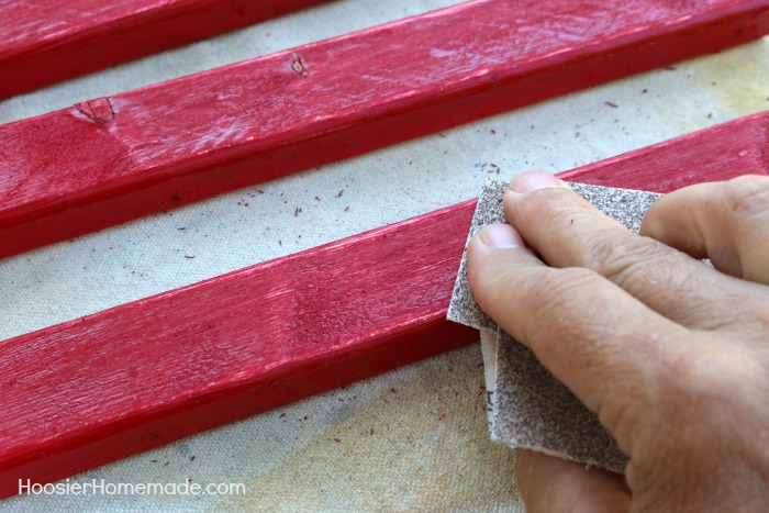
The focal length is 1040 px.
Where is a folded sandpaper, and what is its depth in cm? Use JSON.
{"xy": [517, 367], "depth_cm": 25.7}
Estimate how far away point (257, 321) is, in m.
0.287
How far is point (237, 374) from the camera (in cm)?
27.9
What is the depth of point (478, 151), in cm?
33.4
